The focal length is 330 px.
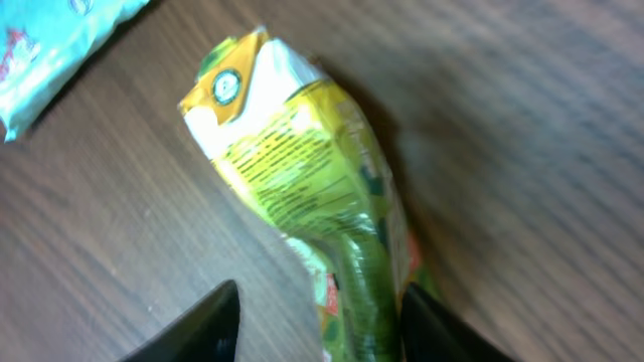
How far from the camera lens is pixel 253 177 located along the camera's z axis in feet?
0.29

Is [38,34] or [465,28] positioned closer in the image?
[465,28]

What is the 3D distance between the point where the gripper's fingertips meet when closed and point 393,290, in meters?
0.02

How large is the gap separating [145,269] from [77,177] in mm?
71

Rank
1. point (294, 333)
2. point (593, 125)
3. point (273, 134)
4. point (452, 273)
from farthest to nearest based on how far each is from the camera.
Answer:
point (294, 333) → point (452, 273) → point (593, 125) → point (273, 134)

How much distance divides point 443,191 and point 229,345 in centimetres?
9.7

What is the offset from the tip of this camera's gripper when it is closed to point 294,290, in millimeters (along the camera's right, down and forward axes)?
(-12, 21, 68)

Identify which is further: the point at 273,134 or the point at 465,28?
the point at 465,28

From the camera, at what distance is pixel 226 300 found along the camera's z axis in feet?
0.27

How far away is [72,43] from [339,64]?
13.2 cm

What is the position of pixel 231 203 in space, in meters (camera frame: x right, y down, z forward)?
(-0.044, 0.012, 0.167)

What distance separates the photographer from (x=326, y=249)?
0.297ft

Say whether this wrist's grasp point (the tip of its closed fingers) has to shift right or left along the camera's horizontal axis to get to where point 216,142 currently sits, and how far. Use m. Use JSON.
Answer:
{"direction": "left", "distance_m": 0.028}

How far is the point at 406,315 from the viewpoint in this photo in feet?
0.29

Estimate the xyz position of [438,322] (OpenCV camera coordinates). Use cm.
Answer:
(2.5, 3.0, 6.8)

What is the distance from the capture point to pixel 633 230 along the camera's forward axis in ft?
0.38

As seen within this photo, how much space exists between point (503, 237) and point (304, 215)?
0.09m

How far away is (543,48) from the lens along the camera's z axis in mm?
117

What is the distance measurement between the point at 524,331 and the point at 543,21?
12.0cm

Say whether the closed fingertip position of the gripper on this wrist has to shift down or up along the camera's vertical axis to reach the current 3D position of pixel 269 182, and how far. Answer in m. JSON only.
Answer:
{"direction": "up", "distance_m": 0.034}

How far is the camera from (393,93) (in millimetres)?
135

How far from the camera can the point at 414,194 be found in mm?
138

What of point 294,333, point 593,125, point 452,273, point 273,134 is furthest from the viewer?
point 294,333

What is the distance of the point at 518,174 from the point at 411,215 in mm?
44

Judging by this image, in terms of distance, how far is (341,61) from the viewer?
13.9cm

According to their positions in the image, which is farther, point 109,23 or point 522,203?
point 109,23

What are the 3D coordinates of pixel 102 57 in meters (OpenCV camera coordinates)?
(-0.120, -0.067, 0.179)
